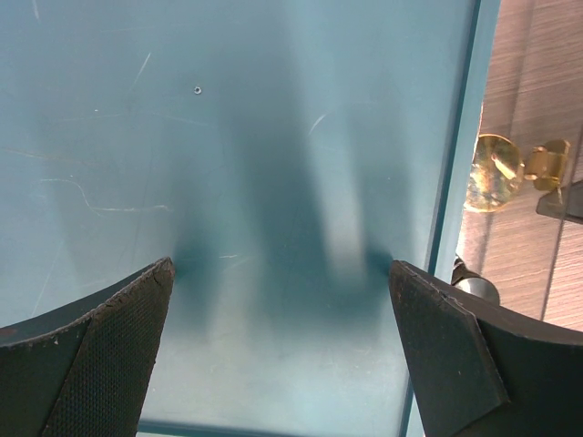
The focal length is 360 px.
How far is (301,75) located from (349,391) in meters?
0.140

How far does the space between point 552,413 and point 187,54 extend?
14.9 centimetres

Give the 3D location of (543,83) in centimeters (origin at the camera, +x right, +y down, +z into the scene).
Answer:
(21.0, -11.5, 29.5)

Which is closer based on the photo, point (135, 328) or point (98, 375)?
point (98, 375)

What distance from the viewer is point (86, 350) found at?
82 millimetres

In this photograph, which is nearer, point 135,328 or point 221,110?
point 135,328

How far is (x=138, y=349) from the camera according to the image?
0.363 ft

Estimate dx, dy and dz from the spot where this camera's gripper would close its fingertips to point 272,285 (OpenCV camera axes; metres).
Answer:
(-0.005, 0.010, 0.006)

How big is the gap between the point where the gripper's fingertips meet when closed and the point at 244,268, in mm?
18

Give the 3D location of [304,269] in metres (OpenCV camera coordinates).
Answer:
(0.005, 0.021, 0.154)

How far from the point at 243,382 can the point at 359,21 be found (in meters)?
0.160

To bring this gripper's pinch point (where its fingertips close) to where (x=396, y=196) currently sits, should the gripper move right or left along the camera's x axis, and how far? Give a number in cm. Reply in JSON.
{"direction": "right", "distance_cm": 4.6}

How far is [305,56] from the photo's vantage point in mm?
137

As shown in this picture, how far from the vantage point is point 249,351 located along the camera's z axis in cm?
16.1

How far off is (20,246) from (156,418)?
98 millimetres

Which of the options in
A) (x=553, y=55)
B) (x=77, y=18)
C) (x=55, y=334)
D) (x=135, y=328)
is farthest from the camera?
(x=553, y=55)

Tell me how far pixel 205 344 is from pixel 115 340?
69 millimetres

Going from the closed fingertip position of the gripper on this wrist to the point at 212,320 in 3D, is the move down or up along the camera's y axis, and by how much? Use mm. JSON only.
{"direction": "down", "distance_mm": 26}

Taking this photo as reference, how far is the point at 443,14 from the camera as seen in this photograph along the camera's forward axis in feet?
0.442

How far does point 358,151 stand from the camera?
144 mm

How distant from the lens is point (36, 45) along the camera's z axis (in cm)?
13.4

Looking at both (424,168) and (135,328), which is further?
(424,168)

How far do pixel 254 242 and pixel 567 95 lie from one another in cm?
30.8

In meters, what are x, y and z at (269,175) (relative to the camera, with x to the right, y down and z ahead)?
(-0.009, -0.018, 0.146)

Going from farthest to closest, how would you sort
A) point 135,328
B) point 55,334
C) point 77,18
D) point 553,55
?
point 553,55, point 77,18, point 135,328, point 55,334

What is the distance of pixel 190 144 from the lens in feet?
0.467

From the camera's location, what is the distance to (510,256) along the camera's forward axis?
31.6 centimetres
